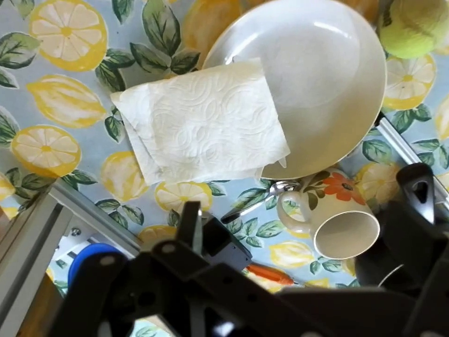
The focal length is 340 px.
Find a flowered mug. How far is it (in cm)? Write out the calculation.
Location: (331, 214)
Opposite edges: (304, 183), (353, 256)
Span in the image = sqrt((353 - 304)**2 + (256 - 183)**2) = 88 px
True span ~ 11.4 cm
Depth = focal length * true span / span in the image = 340 * 11.4 / 88 = 44.0 cm
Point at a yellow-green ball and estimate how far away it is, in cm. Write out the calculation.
Location: (414, 19)
Opposite edges: (378, 29), (447, 29)
Span in the image = 447 - 378 = 69 px
True span ~ 7.3 cm
Depth = focal length * true span / span in the image = 340 * 7.3 / 69 = 36.0 cm
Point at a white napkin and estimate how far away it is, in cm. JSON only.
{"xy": [221, 98], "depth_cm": 37.2}
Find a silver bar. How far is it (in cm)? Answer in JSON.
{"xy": [444, 198], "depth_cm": 51.5}
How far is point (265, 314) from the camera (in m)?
0.078
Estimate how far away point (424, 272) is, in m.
0.130
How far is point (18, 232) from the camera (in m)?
0.378
